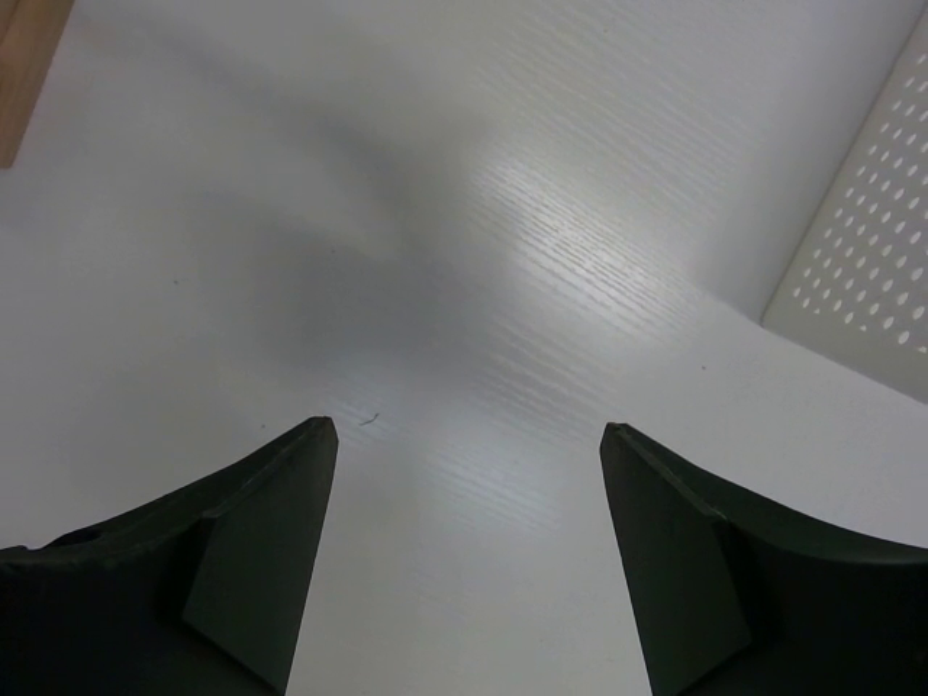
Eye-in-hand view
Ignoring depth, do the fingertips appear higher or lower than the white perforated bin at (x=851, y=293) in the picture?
lower

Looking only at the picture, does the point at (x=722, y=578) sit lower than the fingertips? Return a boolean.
true

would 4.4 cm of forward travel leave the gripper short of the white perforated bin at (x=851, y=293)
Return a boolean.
true

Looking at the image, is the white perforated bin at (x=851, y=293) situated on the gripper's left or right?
right

